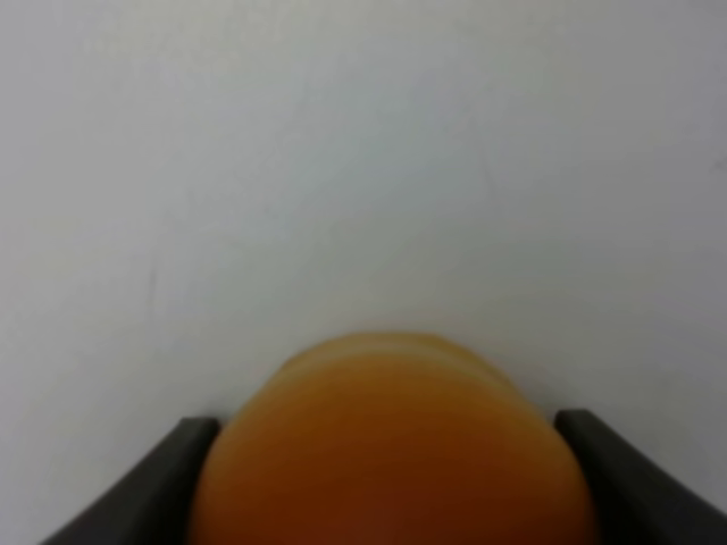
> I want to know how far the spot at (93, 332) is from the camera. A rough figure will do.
12 centimetres.
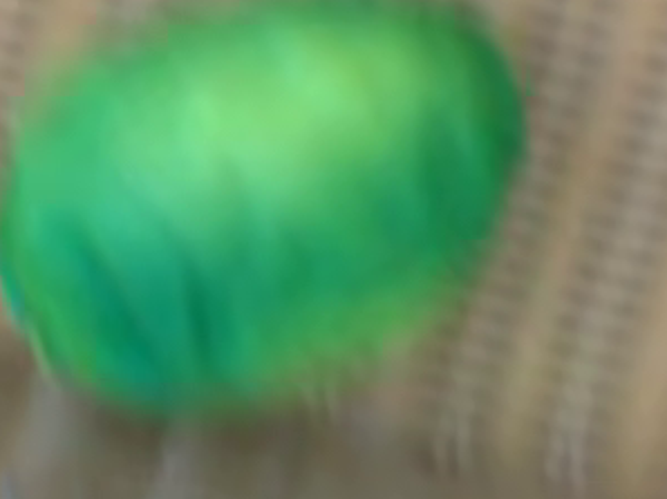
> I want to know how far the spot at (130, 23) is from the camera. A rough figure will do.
25 centimetres.
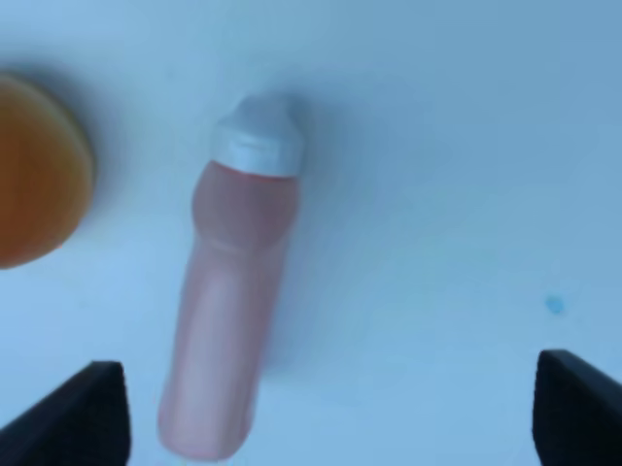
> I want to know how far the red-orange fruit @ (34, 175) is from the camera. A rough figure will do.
16 centimetres.
